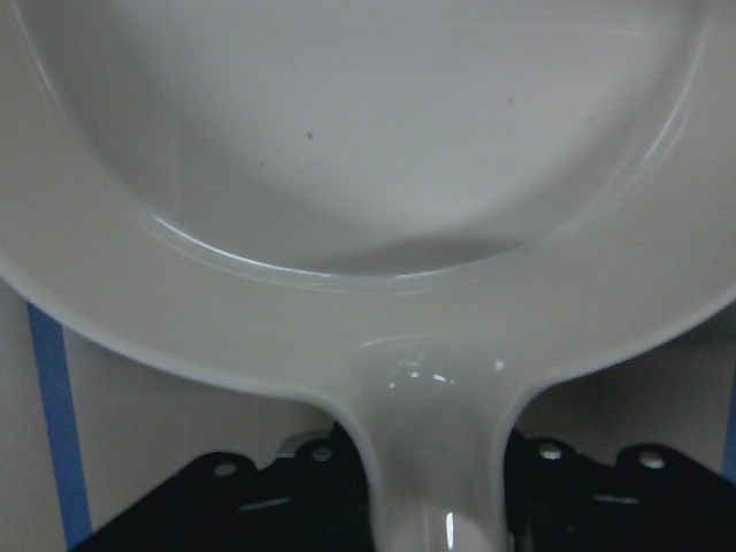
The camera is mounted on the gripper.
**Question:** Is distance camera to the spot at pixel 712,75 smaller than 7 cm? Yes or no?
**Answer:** No

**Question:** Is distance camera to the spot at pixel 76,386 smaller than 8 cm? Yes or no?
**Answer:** No

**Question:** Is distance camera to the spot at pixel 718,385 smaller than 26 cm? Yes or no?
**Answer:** Yes

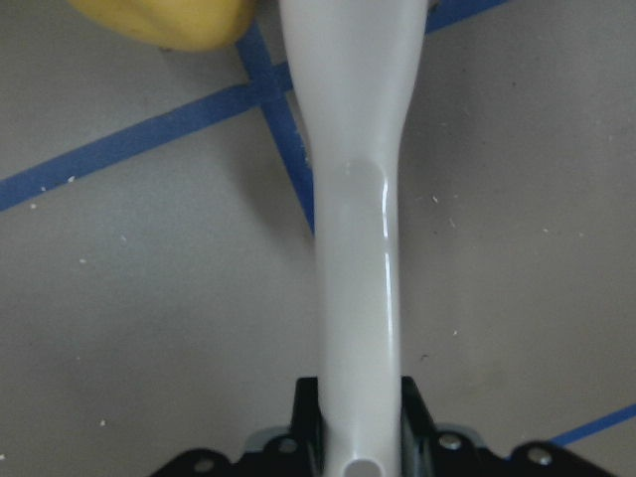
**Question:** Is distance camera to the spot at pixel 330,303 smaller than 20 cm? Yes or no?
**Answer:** Yes

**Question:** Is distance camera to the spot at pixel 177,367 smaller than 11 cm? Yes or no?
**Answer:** No

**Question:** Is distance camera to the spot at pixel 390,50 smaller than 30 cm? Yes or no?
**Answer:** Yes

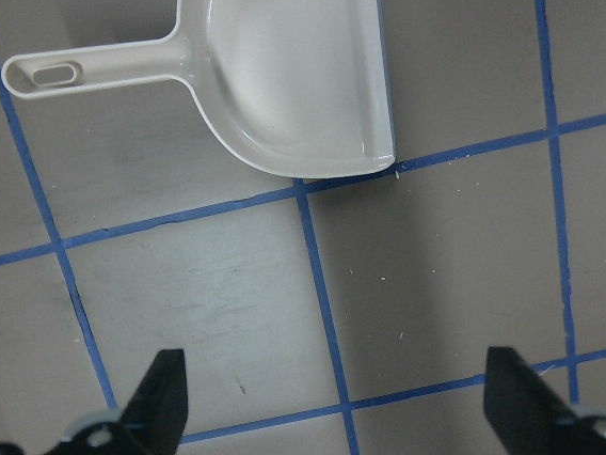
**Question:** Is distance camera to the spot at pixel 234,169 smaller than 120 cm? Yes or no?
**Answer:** Yes

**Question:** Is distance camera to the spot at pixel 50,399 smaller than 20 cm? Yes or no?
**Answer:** No

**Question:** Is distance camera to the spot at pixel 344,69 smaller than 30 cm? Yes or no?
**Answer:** No

